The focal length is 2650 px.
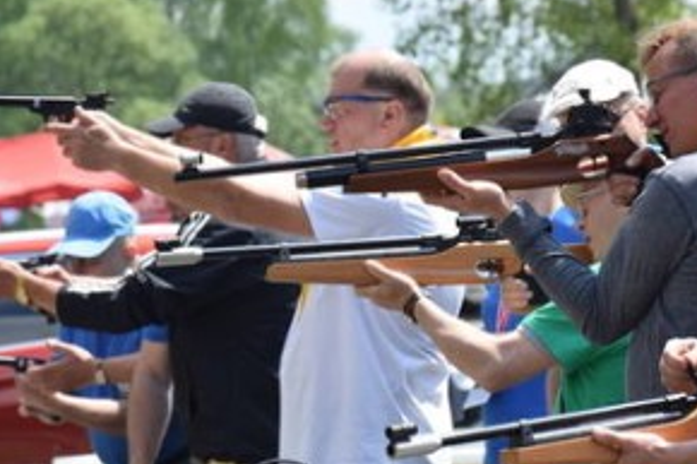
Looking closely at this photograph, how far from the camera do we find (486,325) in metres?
7.96

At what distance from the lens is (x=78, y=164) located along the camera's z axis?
6.18 meters

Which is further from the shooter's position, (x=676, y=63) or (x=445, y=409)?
(x=445, y=409)

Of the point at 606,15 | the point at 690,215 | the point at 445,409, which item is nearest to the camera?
the point at 690,215

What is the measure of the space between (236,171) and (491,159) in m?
0.55

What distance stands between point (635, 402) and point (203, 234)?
104 inches

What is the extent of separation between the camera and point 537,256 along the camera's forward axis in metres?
5.36

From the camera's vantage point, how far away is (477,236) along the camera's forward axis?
19.7 ft

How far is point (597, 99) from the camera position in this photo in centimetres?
572

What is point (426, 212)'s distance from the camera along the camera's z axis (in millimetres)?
6775

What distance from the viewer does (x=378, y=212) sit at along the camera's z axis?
21.8 feet

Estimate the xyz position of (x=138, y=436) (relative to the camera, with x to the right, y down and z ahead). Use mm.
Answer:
(-621, 603, 7841)

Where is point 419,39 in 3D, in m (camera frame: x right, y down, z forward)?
(0.75, -2.05, 28.16)

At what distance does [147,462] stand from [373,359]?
1.21 m

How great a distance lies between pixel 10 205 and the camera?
32.0 meters

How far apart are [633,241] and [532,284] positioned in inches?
34.9

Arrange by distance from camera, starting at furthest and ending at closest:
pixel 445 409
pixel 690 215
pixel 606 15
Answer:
pixel 606 15
pixel 445 409
pixel 690 215

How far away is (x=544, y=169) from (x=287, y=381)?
4.94 ft

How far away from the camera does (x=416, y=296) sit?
587cm

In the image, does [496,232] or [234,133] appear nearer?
[496,232]

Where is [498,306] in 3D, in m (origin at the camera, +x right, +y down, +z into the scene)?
(0.44, 0.22, 7.75)

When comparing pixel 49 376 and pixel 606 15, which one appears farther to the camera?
pixel 606 15

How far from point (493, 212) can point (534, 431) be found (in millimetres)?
1098
